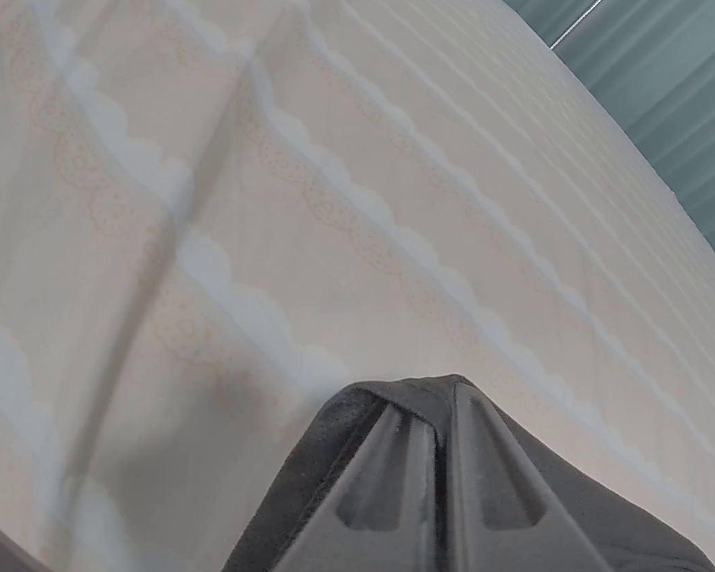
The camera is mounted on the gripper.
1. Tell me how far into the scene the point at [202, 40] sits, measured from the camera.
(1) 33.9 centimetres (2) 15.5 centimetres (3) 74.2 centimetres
2
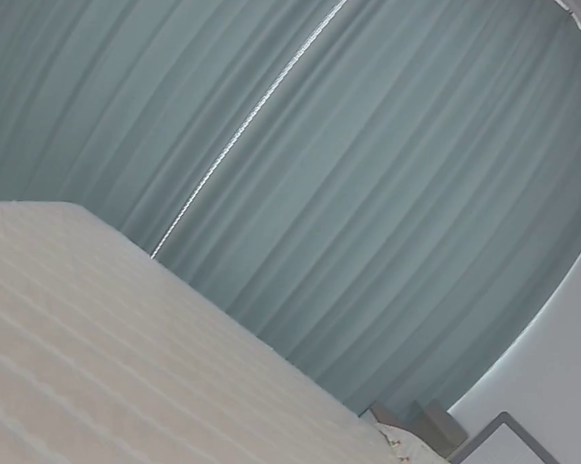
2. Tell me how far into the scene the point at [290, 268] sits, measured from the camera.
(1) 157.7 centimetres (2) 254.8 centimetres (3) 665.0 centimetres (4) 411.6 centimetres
1
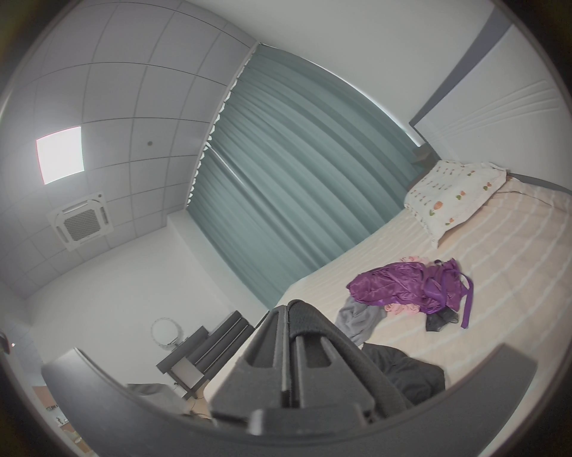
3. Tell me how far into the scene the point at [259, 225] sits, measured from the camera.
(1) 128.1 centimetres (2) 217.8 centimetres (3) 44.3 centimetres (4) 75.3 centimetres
2
